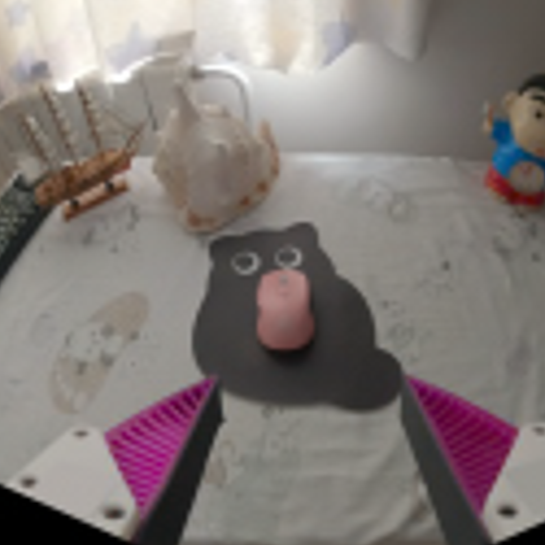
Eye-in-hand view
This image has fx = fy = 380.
Q: camera to the spot at pixel 45,185 distance pls
Give it in centimetres.
A: In camera coordinates, the spot at pixel 45,185 has a depth of 53.2 centimeters.
Q: camera to the spot at pixel 185,80 distance pls
Give it in centimetres.
A: In camera coordinates, the spot at pixel 185,80 has a depth of 71.9 centimeters.
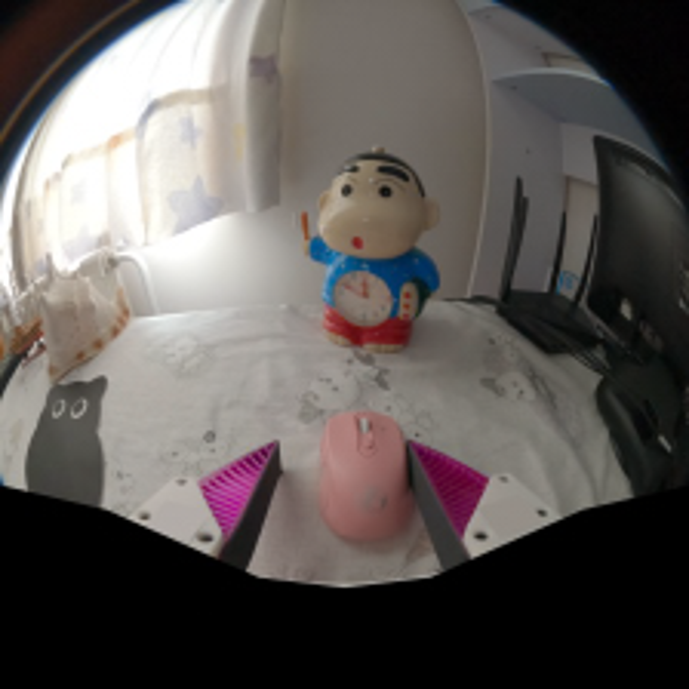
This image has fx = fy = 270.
Q: camera to the spot at pixel 339,389 distance pls
Give it in centimetres.
A: In camera coordinates, the spot at pixel 339,389 has a depth of 26.5 centimeters.
Q: camera to the spot at pixel 167,444 distance pls
Give it in centimetres.
A: In camera coordinates, the spot at pixel 167,444 has a depth of 19.5 centimeters.
